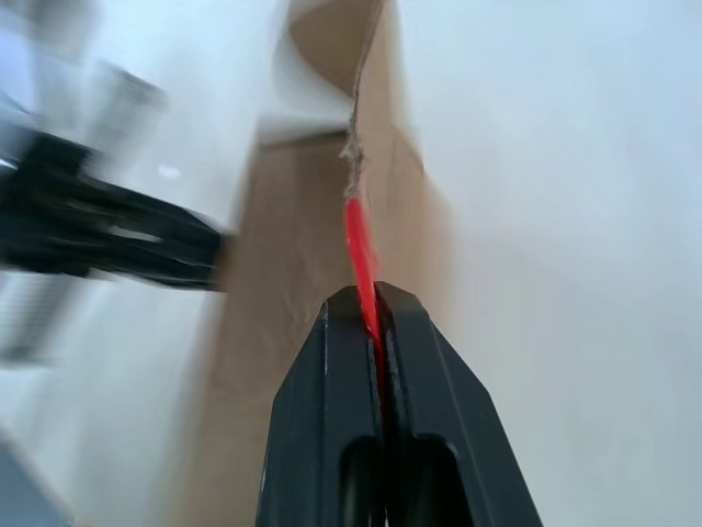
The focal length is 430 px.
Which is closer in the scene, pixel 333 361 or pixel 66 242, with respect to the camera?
pixel 333 361

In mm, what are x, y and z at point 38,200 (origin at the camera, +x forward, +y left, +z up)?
(151, 108, 22)

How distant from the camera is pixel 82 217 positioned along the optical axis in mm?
156

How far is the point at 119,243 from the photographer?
159mm

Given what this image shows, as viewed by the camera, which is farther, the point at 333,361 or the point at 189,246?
the point at 189,246

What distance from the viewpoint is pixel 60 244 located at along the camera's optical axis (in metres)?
0.15

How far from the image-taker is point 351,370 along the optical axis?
62mm

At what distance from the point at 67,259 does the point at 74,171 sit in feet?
0.11

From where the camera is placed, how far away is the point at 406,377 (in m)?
0.06

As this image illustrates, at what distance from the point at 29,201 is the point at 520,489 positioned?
17.0 cm

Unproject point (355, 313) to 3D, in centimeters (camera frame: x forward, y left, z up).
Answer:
(7.4, -0.2, -0.8)

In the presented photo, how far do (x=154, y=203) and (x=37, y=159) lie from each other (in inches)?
1.65

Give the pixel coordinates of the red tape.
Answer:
(359, 236)

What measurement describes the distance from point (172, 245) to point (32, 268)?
4.8 cm

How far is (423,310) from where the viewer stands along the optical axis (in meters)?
0.07

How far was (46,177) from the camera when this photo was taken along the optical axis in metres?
0.15

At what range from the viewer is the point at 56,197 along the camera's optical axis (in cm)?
15.4

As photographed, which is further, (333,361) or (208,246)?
(208,246)
